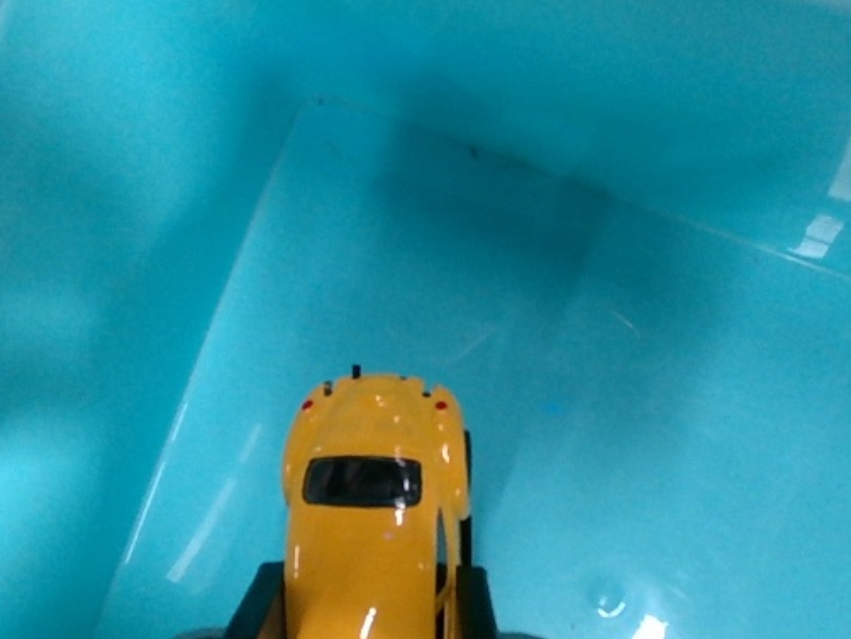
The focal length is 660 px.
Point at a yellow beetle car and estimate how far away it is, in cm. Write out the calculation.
Position in the image: (375, 456)
Opposite edges: (285, 567), (455, 567)
Size in pixels = 455 - 285 = 170 px
True size ~ 3.7 cm
Depth = focal length * true size / size in pixels = 660 * 3.7 / 170 = 14.4 cm
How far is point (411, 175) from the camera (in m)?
0.205
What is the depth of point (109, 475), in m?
0.207
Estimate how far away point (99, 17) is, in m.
0.137
